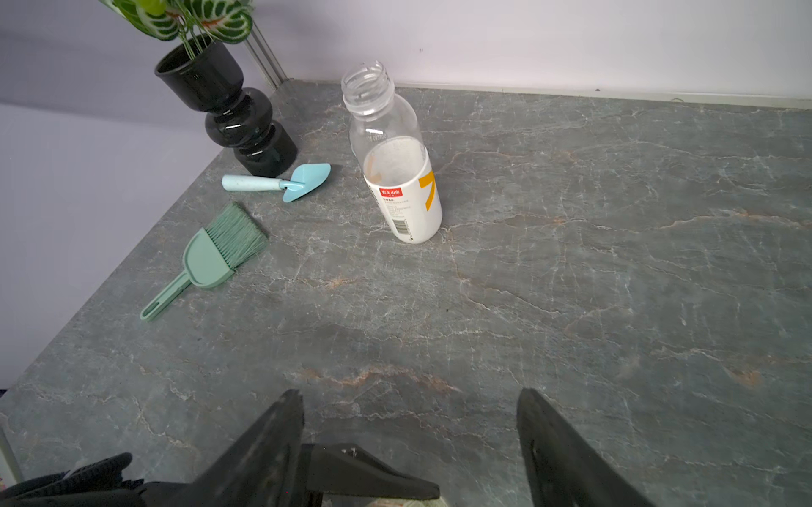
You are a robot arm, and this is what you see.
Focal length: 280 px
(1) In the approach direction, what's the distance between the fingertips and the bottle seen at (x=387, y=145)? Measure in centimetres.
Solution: Looks like 18.9 centimetres.
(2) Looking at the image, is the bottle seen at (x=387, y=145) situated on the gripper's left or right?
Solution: Looks like left.
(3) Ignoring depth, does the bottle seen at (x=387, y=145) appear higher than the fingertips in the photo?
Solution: Yes.
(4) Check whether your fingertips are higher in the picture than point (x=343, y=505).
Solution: Yes.
